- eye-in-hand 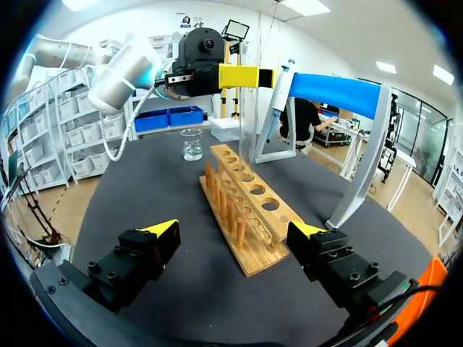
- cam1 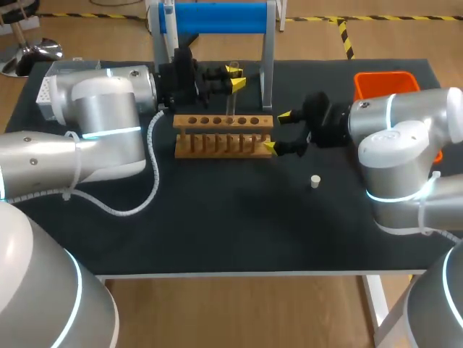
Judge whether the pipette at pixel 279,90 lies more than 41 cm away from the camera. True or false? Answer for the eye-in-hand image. false
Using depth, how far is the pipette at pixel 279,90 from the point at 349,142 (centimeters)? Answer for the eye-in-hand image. roughly 414.9 cm
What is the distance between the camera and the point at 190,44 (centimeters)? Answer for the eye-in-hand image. roughly 15.6 cm
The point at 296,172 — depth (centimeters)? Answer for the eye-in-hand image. roughly 40.7 cm
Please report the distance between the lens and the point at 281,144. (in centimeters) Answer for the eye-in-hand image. roughly 59.7 cm
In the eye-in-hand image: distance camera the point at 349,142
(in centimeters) roughly 317.6 cm
